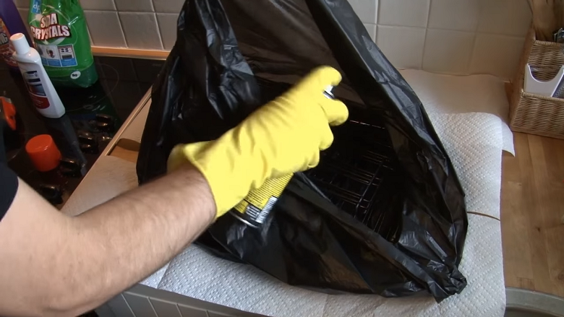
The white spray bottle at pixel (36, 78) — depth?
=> 131 centimetres
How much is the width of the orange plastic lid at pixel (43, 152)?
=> 6 centimetres
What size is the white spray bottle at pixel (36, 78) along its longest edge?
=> 16 centimetres
